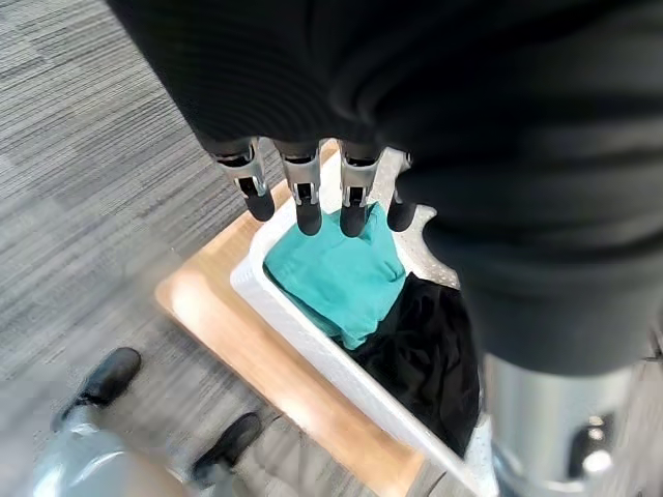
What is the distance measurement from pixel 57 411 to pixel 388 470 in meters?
0.57

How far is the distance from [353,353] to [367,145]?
1.037ft

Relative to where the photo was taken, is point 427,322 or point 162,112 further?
point 162,112

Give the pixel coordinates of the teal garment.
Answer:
(343, 274)

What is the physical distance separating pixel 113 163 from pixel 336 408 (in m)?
0.63

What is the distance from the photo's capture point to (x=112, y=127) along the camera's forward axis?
652mm

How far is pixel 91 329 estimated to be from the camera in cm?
60.1

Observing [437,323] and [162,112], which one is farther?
[162,112]

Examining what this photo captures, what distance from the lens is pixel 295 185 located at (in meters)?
0.16

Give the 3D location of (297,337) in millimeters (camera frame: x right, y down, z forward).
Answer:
(-45, 77, 356)

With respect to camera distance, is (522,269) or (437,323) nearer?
(522,269)

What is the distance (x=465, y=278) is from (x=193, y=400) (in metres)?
0.74

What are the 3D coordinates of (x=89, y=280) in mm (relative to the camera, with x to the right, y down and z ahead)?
(-465, 23, 608)

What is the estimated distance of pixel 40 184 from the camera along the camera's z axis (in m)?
0.59

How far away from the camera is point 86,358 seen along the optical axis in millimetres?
593

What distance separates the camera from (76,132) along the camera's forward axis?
62.2cm

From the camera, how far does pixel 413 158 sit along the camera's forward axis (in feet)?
0.21

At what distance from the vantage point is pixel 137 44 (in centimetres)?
6.3
